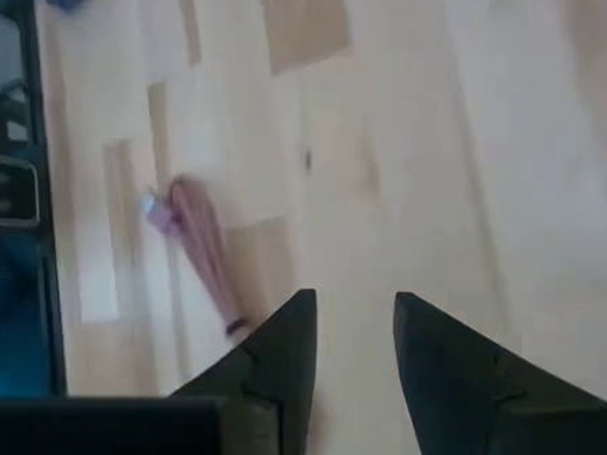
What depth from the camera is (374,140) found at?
21.5 cm

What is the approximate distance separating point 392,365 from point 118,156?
21.3cm

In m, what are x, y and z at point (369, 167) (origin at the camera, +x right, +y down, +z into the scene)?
(0.032, -0.028, 0.215)

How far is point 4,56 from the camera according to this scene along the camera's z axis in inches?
13.46

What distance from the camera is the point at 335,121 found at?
0.737 feet

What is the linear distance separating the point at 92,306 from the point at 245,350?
10.02 inches

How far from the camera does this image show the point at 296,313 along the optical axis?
9.0 cm

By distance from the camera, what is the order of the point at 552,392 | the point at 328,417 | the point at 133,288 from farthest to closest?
1. the point at 133,288
2. the point at 328,417
3. the point at 552,392

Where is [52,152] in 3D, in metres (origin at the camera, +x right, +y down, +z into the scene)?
(-0.178, -0.053, 0.321)

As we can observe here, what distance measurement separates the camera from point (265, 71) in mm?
245

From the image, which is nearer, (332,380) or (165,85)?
(332,380)

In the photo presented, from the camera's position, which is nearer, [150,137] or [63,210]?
[150,137]

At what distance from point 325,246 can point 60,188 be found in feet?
0.673

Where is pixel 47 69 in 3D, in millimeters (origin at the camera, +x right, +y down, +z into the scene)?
(-187, -116, 332)

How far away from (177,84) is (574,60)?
0.210 metres

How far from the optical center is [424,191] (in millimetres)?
202

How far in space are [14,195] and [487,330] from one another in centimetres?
28.9

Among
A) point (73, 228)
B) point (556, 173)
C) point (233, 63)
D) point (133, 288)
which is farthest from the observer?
point (73, 228)

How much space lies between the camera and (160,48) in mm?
282

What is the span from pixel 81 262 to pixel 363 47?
0.735ft

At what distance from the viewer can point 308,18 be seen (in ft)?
0.774

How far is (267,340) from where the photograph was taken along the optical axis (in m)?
0.077

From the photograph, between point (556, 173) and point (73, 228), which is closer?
point (556, 173)
